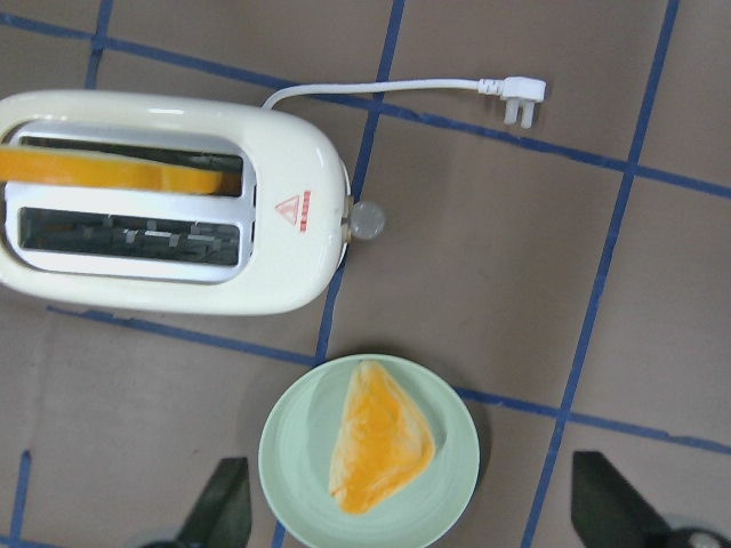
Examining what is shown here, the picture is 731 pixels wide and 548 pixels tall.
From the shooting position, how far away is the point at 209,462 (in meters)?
0.496

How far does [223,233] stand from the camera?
0.335 metres

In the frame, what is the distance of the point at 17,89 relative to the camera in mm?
454

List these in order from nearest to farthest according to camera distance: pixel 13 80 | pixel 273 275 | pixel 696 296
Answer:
pixel 273 275, pixel 13 80, pixel 696 296

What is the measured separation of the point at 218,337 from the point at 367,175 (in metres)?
0.200

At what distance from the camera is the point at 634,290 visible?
0.491m

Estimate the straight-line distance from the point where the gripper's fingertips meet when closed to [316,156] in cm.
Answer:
20.5

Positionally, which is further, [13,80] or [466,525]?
[466,525]

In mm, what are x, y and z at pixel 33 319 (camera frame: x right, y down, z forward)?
(-306, 44, 475)

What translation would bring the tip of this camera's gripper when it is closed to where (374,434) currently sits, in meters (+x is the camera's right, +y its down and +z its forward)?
(-0.009, 0.079, 0.288)

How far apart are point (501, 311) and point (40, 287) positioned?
1.194 feet

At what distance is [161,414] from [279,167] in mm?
300

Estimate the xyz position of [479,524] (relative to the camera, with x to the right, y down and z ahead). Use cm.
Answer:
(10.4, 24.7, 51.1)

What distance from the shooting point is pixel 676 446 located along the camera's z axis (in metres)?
0.509

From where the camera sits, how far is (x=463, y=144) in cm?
47.1

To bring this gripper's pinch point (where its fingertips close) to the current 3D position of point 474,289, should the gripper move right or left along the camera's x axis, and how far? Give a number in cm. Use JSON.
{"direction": "right", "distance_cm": 8.3}

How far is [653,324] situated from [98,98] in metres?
0.487

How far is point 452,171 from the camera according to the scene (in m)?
0.473

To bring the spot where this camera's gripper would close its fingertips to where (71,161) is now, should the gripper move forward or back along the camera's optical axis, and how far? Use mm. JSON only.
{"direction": "forward", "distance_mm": 79}

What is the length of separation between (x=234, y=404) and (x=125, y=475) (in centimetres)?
12.4

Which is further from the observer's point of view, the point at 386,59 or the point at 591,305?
the point at 591,305

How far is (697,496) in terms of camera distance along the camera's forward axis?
1.692 ft

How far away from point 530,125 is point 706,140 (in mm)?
167

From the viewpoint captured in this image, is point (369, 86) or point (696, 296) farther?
point (696, 296)

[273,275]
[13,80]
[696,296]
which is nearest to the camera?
[273,275]

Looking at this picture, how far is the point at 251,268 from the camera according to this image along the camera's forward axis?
0.317 metres

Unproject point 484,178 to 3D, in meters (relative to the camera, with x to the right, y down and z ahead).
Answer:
(0.101, -0.083, 0.475)
